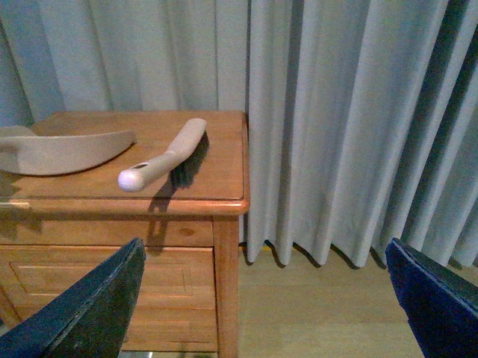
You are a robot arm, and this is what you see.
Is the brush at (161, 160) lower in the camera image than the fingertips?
No.

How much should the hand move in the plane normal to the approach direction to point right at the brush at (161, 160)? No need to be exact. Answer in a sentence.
You'd move 10 cm left and 9 cm down.

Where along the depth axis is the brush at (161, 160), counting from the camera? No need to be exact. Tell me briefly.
36 cm or so.

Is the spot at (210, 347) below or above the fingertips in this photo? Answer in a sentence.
The spot at (210, 347) appears below the fingertips in the photo.

